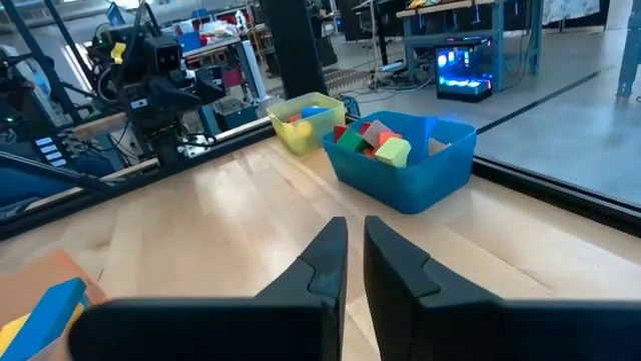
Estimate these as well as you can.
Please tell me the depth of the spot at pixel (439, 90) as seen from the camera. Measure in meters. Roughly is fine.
3.41 m
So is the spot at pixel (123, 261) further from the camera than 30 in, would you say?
no
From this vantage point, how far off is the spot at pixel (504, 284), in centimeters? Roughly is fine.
27 cm
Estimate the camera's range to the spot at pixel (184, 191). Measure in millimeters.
599 mm
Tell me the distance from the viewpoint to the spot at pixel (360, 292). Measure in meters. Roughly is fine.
0.30 m
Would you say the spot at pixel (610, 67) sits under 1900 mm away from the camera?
no
